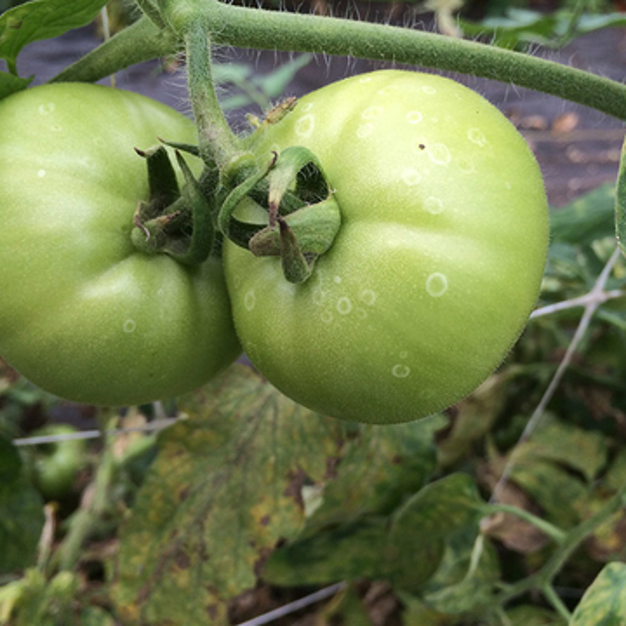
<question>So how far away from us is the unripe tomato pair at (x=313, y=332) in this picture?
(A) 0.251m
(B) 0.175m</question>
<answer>(A)</answer>
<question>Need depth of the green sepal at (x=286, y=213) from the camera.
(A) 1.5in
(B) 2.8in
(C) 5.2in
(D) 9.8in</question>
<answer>(D)</answer>
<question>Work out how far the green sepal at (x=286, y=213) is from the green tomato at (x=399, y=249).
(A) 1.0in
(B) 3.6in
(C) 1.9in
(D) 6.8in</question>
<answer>(A)</answer>
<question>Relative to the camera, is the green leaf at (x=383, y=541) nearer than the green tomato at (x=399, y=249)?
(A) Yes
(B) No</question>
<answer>(B)</answer>
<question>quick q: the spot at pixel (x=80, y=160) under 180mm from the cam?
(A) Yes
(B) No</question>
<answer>(B)</answer>
